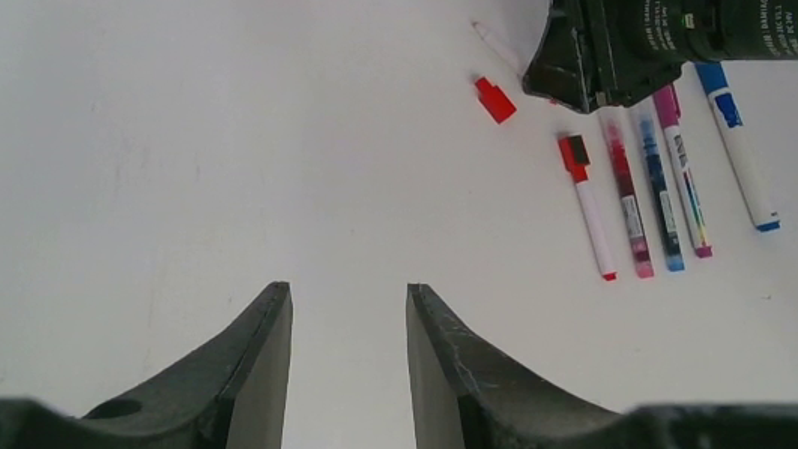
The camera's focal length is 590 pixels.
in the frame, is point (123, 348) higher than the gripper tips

No.

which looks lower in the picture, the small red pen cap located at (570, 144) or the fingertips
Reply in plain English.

In the picture, the fingertips appear lower than the small red pen cap located at (570, 144).

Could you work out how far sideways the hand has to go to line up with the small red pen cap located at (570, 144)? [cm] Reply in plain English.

The left/right gap between the gripper fingers and the small red pen cap located at (570, 144) measures 15.6 cm to the right.

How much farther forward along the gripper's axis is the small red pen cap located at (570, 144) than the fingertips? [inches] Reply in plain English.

Counting only the direction the gripper points, the small red pen cap located at (570, 144) is ahead of the jaw tips by 8.8 in.

